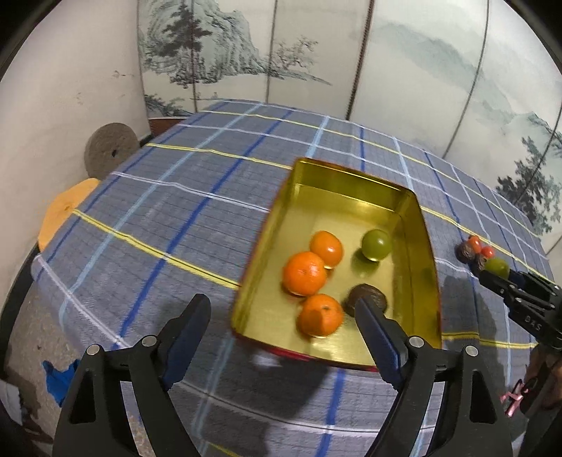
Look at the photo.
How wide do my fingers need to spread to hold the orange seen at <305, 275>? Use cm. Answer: Approx. 3.9 centimetres
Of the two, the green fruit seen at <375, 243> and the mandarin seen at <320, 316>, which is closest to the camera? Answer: The mandarin
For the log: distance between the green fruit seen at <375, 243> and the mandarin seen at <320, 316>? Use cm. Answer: Approx. 10.5 centimetres
